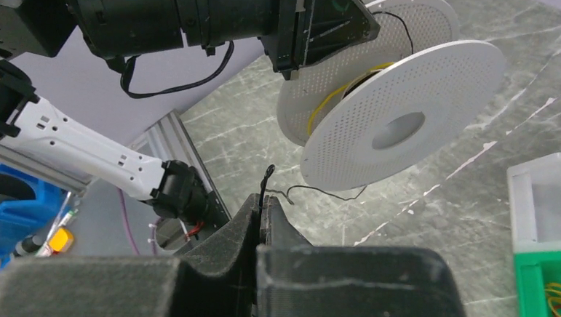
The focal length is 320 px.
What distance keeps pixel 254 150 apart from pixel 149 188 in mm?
240

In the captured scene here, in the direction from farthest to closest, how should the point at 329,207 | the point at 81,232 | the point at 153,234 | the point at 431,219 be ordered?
the point at 81,232 > the point at 153,234 > the point at 329,207 > the point at 431,219

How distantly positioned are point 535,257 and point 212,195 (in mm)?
513

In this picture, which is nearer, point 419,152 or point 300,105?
point 300,105

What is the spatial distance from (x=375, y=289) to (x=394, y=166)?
0.33 m

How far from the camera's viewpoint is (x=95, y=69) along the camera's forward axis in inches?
24.81

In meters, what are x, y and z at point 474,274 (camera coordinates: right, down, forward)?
(0.264, 0.157, 0.426)

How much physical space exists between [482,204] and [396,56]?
1.003 ft

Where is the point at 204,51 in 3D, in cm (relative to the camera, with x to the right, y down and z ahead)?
(-17.5, -24.4, 72.2)

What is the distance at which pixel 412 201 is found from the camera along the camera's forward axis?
1.639 ft

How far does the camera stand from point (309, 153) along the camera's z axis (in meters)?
0.27

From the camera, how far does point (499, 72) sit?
0.26 m

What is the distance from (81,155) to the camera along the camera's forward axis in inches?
16.09

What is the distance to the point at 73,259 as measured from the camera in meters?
0.03

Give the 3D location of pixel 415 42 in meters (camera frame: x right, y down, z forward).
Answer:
(0.123, -0.105, 0.287)

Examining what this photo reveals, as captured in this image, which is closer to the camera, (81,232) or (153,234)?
(153,234)

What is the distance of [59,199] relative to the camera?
0.75m

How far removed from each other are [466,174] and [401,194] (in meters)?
0.10

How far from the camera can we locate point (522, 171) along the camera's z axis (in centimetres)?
42.5

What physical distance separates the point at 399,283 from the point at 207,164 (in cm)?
66.8

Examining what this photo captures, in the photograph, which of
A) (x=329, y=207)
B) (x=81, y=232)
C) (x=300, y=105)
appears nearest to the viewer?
(x=300, y=105)

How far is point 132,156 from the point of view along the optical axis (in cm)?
46.1

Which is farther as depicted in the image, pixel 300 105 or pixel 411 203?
pixel 411 203
